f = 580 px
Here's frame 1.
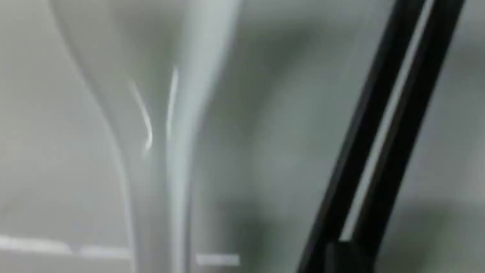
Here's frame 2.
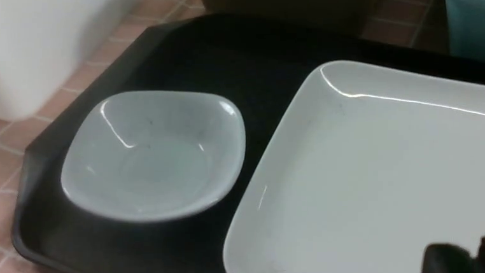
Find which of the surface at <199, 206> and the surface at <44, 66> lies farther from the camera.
surface at <44, 66>
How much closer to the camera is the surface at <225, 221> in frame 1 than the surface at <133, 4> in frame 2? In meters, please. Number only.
0.439
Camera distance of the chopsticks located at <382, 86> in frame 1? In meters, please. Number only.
0.146
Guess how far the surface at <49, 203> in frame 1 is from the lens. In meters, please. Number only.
0.162
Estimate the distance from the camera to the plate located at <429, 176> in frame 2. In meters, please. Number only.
0.412
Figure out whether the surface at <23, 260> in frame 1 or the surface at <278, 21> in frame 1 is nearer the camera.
surface at <278, 21> in frame 1
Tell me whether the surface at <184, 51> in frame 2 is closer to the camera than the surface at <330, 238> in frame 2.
nope
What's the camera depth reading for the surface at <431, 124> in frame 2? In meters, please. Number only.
0.447
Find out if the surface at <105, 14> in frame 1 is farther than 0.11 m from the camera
yep
